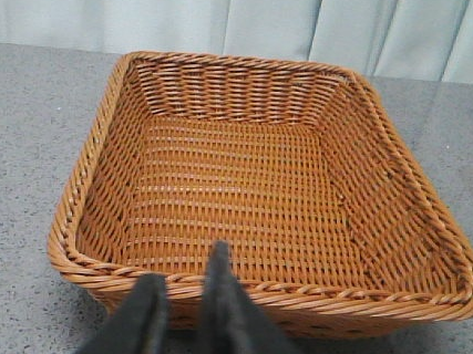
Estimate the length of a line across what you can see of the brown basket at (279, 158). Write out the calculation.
Real size ≈ 24.0 cm
Opposite edges: (68, 183), (444, 207)
Apparent size = √((444 - 68)² + (207 - 183)²) = 377 px
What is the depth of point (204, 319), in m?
0.114
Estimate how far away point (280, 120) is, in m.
0.561
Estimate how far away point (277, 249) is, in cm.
39.2
